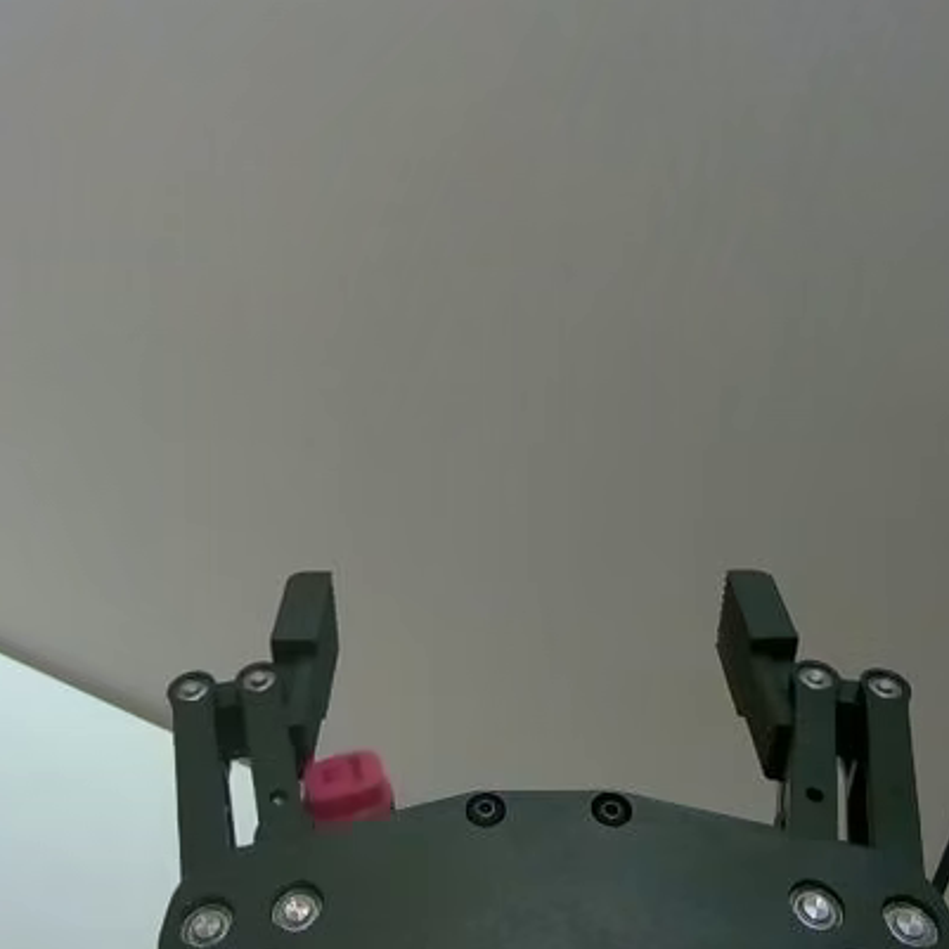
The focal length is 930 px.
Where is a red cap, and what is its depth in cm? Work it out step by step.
Position in the image: (346, 789)
Opposite edges: (303, 791), (390, 783)
Span in the image = √((390 − 303)² + (791 − 783)²) = 87 px
Actual span ≈ 1.2 cm
Distance from the camera = focal length × actual span / span in the image = 930 × 1.2 / 87 = 12.8 cm
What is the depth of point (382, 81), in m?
0.30
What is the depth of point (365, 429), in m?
0.33
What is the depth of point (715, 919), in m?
0.10
